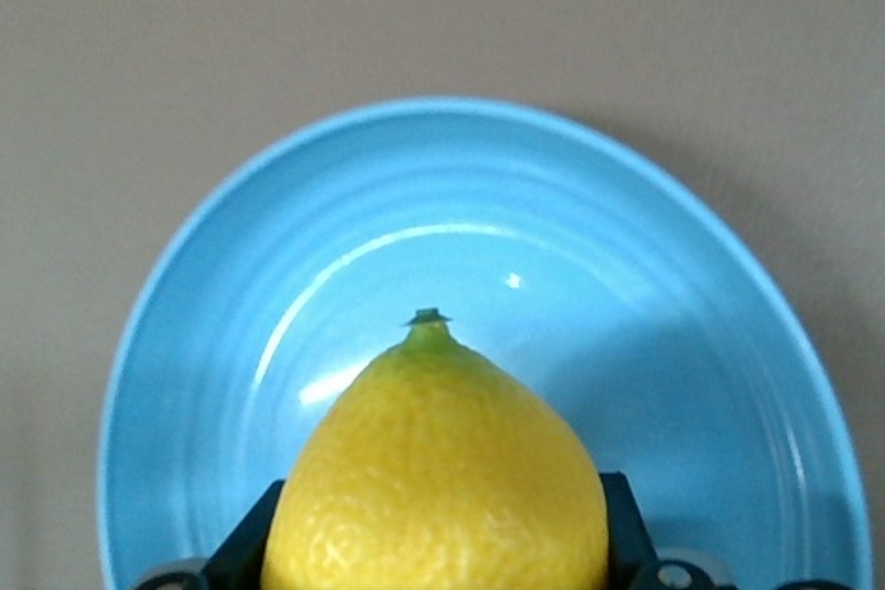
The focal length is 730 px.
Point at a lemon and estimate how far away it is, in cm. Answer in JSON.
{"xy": [440, 536], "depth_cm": 10.6}
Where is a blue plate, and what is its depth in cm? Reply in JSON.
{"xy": [574, 262], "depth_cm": 17.9}
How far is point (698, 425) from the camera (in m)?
0.165
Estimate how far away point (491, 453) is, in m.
0.116
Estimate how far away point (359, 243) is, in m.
0.201
